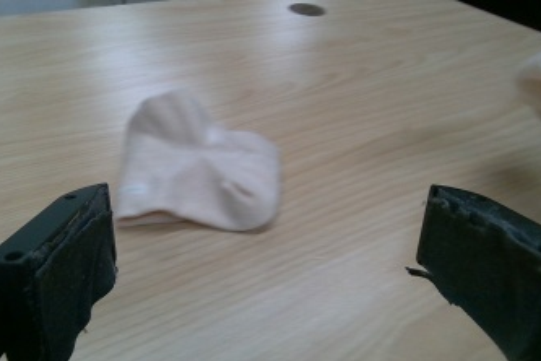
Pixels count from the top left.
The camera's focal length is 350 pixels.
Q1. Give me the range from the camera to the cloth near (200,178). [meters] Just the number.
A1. 0.200

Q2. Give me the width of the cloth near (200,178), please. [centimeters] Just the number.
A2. 9.4

